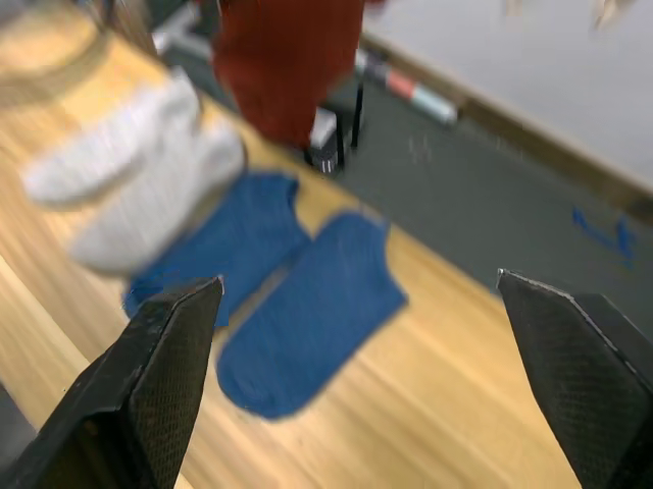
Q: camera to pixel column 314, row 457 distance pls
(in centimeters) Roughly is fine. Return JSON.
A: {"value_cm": 26}
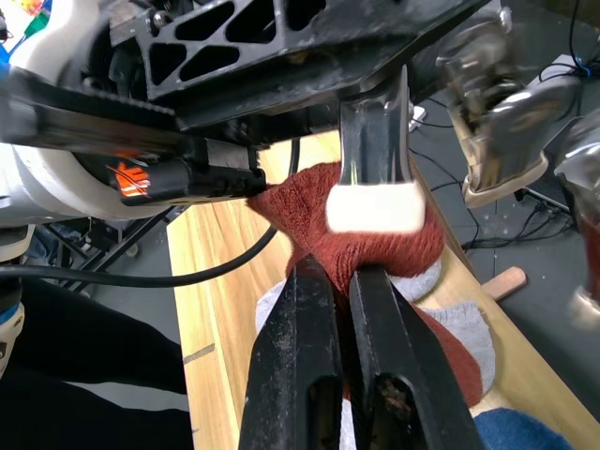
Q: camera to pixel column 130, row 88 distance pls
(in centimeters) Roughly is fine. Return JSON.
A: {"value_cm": 9}
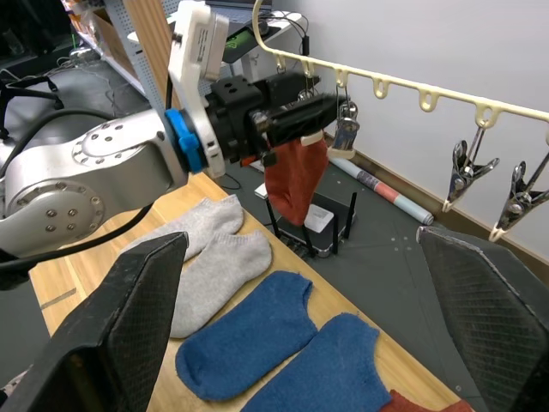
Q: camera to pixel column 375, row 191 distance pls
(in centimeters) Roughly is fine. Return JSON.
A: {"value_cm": 132}
